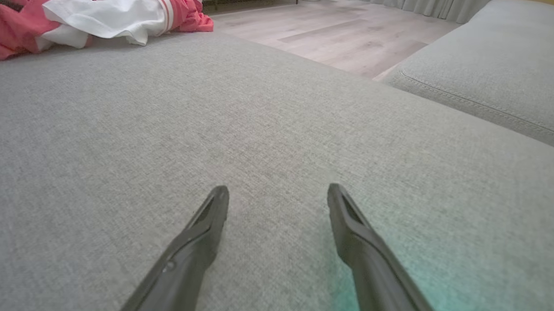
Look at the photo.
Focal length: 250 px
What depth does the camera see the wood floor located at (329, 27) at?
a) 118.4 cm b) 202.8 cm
b)
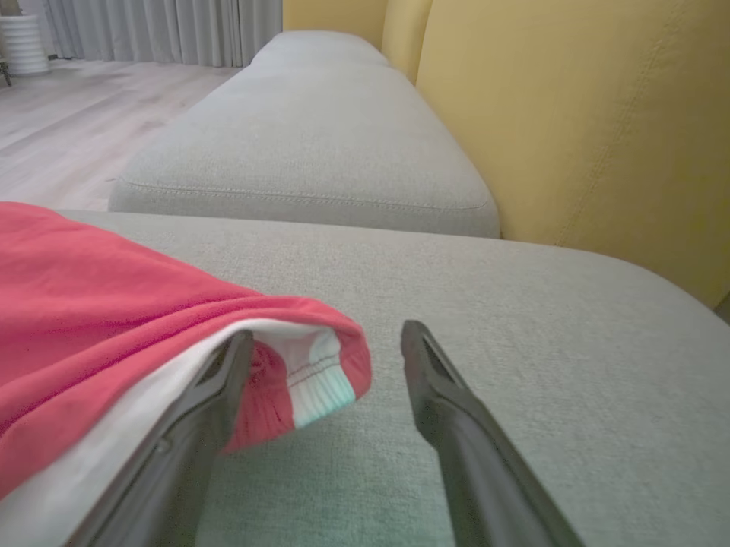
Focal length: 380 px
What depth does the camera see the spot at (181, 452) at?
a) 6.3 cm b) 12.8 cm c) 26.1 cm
a)
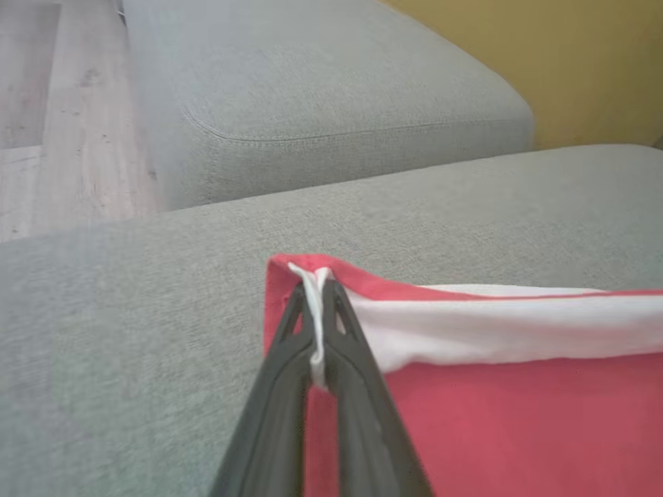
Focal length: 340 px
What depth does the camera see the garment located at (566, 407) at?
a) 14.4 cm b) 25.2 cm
a)
